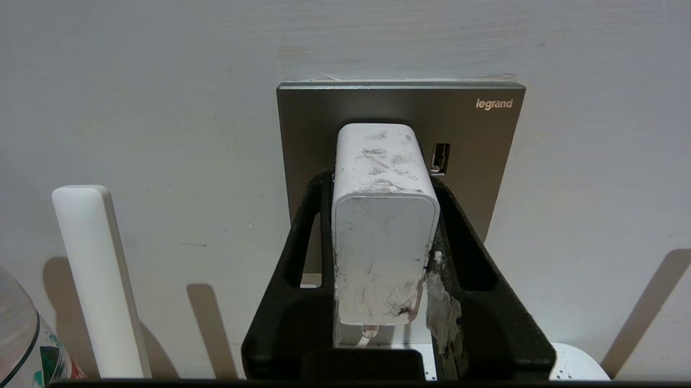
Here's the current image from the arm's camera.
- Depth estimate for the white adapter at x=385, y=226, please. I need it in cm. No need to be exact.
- approximately 10 cm
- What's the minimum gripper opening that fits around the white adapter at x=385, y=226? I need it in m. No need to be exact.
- approximately 0.03 m
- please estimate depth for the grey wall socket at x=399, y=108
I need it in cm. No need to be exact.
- approximately 12 cm
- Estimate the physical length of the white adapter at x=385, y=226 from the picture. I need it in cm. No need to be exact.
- approximately 7 cm
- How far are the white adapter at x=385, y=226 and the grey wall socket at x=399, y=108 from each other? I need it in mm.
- approximately 44 mm
